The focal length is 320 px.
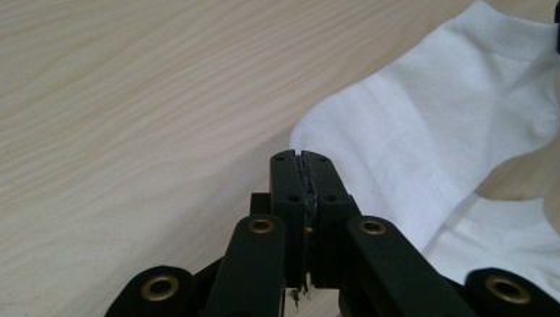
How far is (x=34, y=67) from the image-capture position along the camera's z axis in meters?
0.192

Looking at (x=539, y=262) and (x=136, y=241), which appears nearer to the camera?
(x=136, y=241)

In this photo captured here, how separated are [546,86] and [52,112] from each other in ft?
0.893

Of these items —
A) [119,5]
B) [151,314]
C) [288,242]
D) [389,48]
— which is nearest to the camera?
[151,314]

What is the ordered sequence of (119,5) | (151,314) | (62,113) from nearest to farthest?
(151,314) → (62,113) → (119,5)

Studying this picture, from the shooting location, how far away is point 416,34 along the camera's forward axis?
0.272m

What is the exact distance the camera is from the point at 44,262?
14.1 centimetres

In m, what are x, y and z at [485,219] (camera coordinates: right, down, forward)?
(0.121, 0.036, 0.186)

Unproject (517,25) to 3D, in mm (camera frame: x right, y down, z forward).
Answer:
(112, -63, 151)

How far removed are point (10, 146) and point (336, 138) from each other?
17.2 centimetres

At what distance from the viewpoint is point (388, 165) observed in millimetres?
152

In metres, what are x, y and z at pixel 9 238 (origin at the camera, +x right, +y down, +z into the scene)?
(-0.127, 0.038, 0.143)

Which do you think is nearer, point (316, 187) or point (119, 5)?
point (316, 187)

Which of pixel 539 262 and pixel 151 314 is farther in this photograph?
pixel 539 262

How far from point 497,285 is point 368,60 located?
0.695ft

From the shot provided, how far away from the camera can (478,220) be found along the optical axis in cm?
18.5

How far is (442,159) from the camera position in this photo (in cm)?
16.6

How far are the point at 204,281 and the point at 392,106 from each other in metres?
0.135

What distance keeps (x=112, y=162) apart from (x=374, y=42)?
0.698ft

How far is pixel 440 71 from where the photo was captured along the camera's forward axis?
6.57 inches

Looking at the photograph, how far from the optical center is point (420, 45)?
6.65 inches

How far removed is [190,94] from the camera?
20.1 centimetres

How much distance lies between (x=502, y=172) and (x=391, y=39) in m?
0.132
